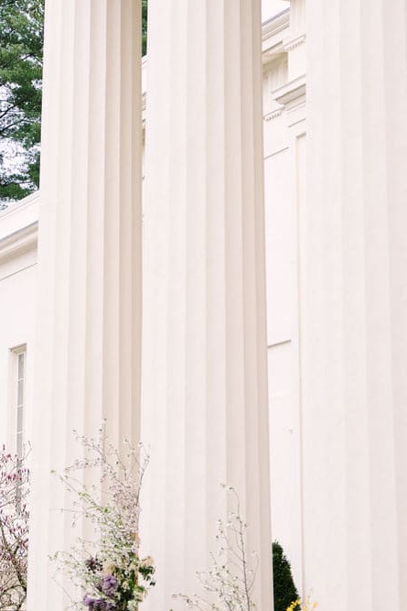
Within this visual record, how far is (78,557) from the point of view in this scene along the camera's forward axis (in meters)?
14.8

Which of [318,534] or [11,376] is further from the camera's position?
[11,376]

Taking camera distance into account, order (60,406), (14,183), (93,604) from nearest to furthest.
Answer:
(93,604), (60,406), (14,183)

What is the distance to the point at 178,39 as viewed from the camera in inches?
533

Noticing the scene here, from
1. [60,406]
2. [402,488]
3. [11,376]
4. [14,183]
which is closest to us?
[402,488]

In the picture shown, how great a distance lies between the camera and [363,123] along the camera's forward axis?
10.9 meters

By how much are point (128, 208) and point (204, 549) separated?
4434mm

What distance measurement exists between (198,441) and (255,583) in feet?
4.33

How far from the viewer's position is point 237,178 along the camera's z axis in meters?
13.4

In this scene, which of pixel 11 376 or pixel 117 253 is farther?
pixel 11 376

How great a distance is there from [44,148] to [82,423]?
3227 millimetres

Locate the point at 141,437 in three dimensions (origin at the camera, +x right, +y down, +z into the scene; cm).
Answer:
(-60, 126, 1385)

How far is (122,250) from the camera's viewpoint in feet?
50.9

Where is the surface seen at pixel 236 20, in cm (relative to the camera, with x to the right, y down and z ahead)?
(32, -271, 1365)

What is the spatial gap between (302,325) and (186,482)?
7004 millimetres

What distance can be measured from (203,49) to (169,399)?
3294 millimetres

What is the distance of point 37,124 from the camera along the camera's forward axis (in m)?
46.2

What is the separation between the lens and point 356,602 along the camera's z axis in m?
10.5

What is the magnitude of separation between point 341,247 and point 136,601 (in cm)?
383

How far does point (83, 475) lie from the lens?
1511 centimetres

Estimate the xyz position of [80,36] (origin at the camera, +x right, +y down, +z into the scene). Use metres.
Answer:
(-1.37, -2.99, 15.85)

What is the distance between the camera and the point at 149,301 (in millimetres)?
13395

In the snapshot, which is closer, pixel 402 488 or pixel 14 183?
pixel 402 488
